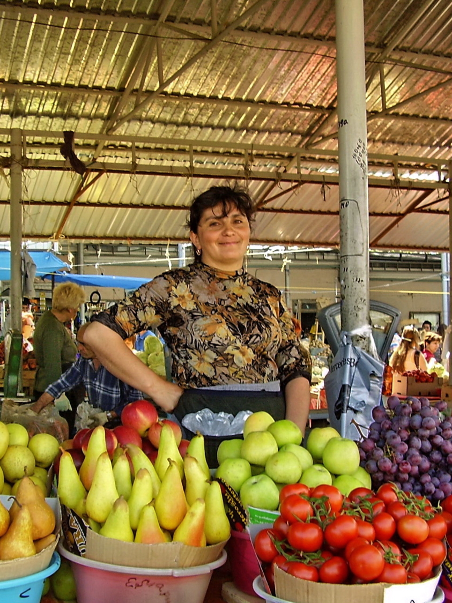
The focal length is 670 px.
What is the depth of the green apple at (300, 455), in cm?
182.4
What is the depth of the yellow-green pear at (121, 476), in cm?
165.3
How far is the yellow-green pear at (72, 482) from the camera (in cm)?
167.4
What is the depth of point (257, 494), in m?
1.664
